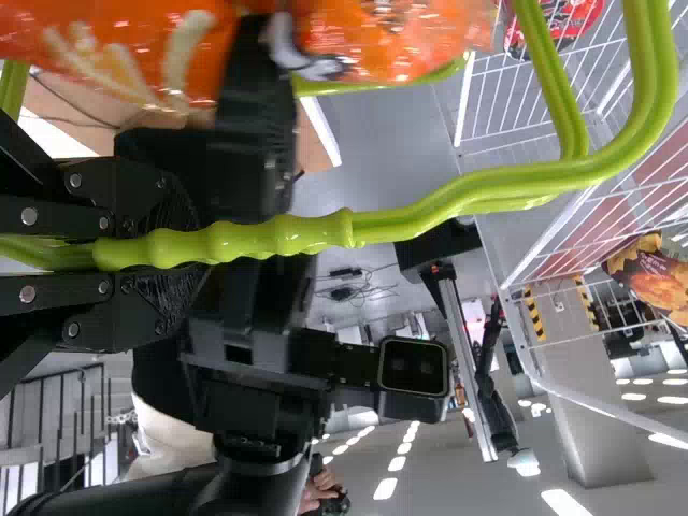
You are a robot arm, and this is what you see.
### depth of the handle located at (289, 232)
13.3 cm

### Give me the range from the camera to the point at (223, 242).
13.1 cm

### Please tell me whether the point at (262, 483) or the point at (488, 189) is farther from the camera.
The point at (262, 483)

### Work out whether the point at (285, 225) or the point at (262, 456) is the more distant one.
The point at (262, 456)

